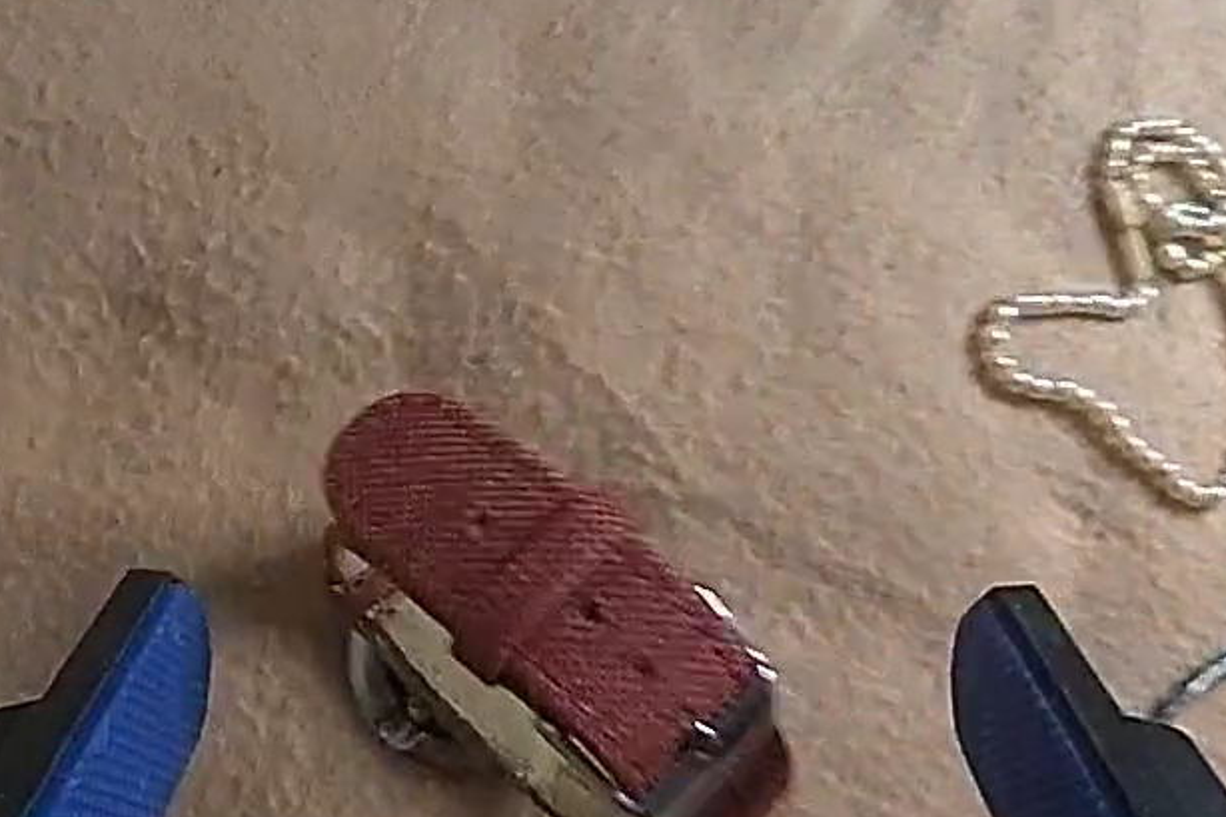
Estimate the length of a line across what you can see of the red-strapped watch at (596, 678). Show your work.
True span ≈ 5.3 cm
Opposite edges: (332, 517), (782, 792)
Apparent span = sqrt((782 - 332)^2 + (792 - 517)^2) = 527 px
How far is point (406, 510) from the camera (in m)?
0.120
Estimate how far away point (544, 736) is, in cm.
10.9
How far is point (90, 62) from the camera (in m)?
0.162
